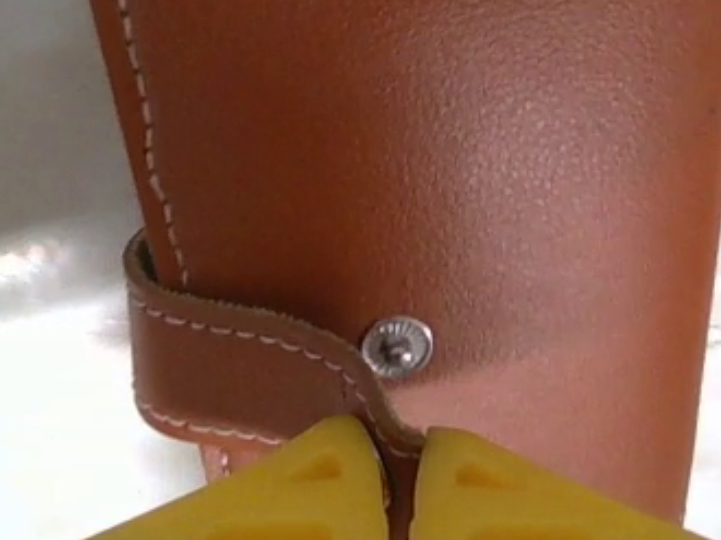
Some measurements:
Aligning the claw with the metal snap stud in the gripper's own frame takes 1 mm to the left and 9 mm up.
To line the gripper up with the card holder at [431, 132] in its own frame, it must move 34 mm up.
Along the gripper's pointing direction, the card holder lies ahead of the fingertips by 14 mm.
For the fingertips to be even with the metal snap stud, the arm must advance 12 mm.
